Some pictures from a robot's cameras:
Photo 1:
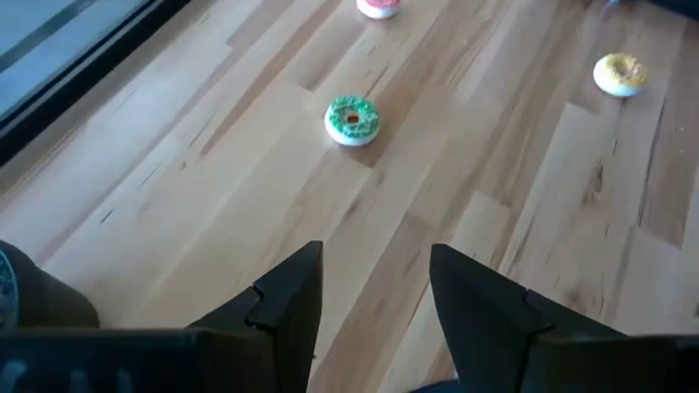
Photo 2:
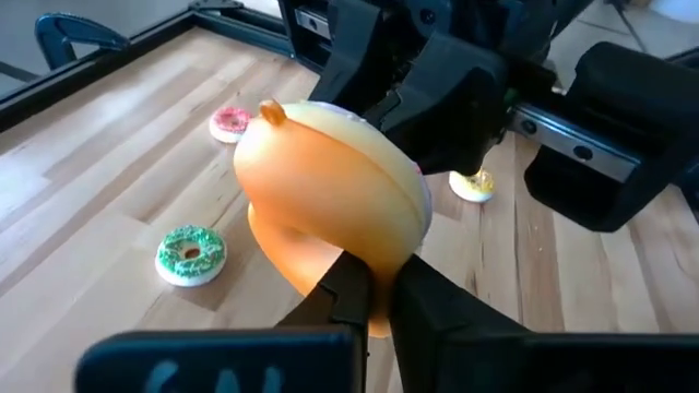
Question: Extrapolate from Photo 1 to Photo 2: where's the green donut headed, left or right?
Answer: left

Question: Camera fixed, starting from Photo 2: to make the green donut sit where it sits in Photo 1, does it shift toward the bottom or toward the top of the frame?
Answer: toward the top

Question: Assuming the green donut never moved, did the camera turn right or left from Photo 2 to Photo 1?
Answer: left

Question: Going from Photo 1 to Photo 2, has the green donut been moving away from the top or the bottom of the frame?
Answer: the top

